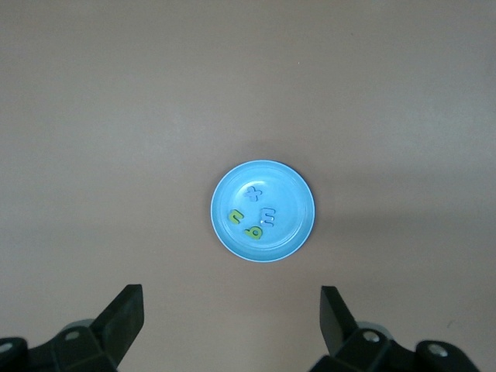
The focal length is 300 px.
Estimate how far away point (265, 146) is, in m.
0.589
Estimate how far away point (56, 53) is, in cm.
59.4
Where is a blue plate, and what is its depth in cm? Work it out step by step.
Position in the image: (262, 212)
Edges: (211, 210), (314, 210)
Size in the image = 314 - 211 = 103 px
Actual size ≈ 19.8 cm
Depth = focal length · actual size / size in the image = 300 · 19.8 / 103 = 57.7 cm
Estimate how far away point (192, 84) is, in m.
0.584
